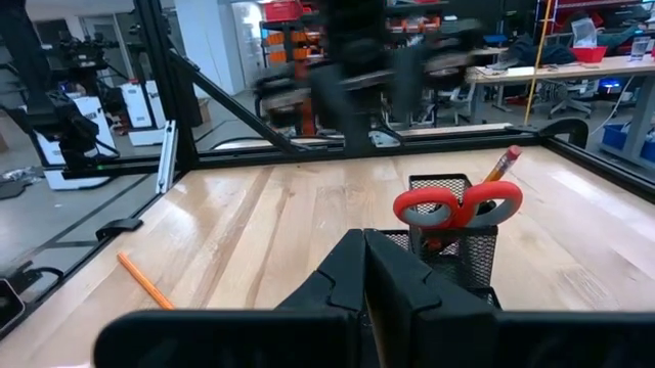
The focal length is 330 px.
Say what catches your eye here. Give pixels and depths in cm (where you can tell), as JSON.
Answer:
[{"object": "pencil", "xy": [501, 165], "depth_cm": 19.7}, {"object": "organizer", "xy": [455, 257]}]

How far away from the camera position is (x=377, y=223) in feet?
1.45

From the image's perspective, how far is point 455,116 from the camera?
10.085 ft

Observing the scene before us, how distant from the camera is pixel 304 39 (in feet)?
8.05

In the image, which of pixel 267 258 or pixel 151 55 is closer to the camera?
pixel 267 258

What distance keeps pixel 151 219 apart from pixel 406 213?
0.44 metres

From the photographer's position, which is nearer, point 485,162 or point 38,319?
point 38,319

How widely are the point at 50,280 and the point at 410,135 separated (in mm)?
658

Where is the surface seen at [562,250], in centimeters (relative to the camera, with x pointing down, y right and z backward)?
(7.2, 25.3, -35.5)

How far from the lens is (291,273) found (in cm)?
36.0

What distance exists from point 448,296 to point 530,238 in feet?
1.26

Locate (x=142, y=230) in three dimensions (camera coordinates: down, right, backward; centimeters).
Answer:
(6.6, -27.1, -47.6)

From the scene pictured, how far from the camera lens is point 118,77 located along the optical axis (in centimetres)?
360.4

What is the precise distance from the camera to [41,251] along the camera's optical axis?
2041 millimetres

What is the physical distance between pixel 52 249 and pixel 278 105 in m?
2.49

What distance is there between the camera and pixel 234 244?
0.42 metres

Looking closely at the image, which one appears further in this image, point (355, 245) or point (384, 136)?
point (384, 136)

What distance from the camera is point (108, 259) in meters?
0.42
